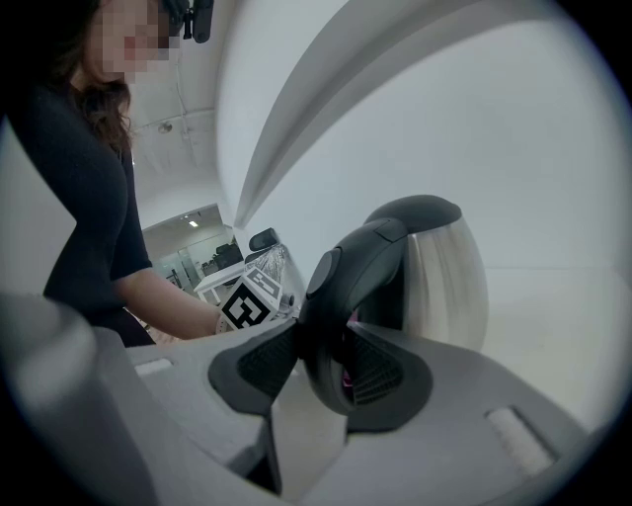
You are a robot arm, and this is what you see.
Question: In this picture, how far from the camera is pixel (x=228, y=217)? Tell me briefly.
Answer: Pixel (x=228, y=217) sits 272.4 cm from the camera.

Question: What distance is there between pixel (x=341, y=174) and pixel (x=228, y=217)? Tell me briefly.
Answer: Pixel (x=228, y=217) lies at a distance from pixel (x=341, y=174) of about 294.2 cm.

Question: Tell me: pixel (x=336, y=173) or pixel (x=310, y=366), which is nearer the camera? Tell me briefly.
Answer: Looking at pixel (x=336, y=173) and pixel (x=310, y=366), the camera sits closer to pixel (x=310, y=366).

Question: Measure pixel (x=288, y=261) to pixel (x=310, y=366), straight line. Tell me briefly.
Answer: The vector from pixel (x=288, y=261) to pixel (x=310, y=366) has a length of 113.6 cm.

Question: How far into the scene is pixel (x=340, y=123), counting from the camera? Tell me briefly.
Answer: The z-distance from the camera to pixel (x=340, y=123) is 42.9 cm.

